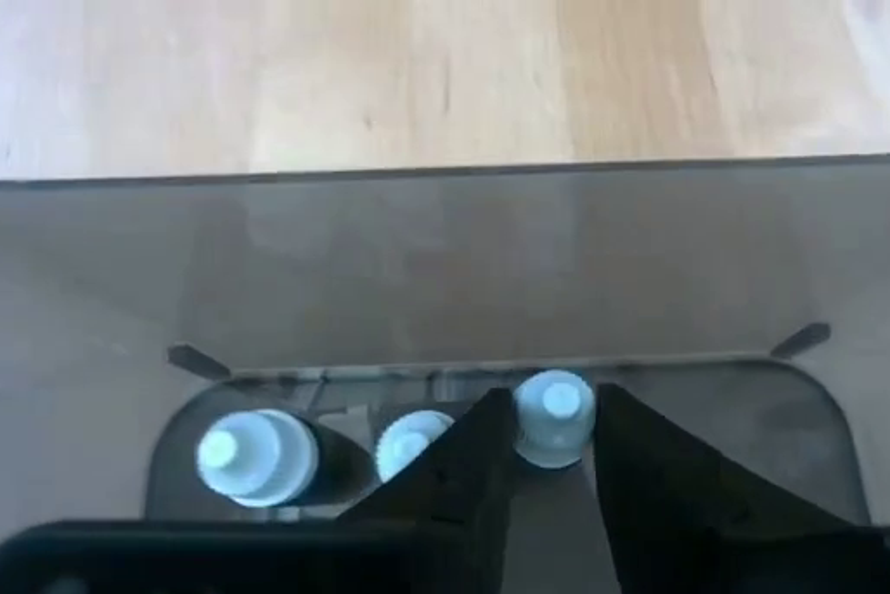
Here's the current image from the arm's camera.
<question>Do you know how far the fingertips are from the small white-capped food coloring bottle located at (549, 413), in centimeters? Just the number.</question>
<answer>1.2</answer>
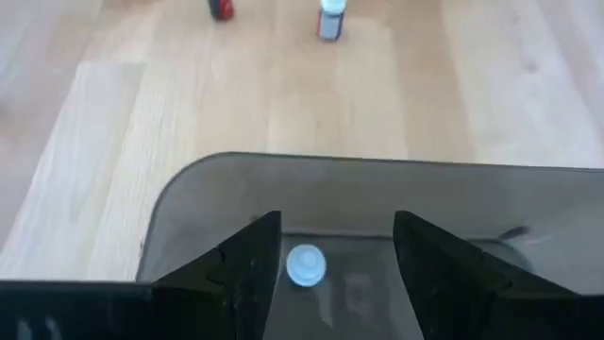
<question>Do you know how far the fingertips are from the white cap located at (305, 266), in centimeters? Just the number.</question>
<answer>3.4</answer>
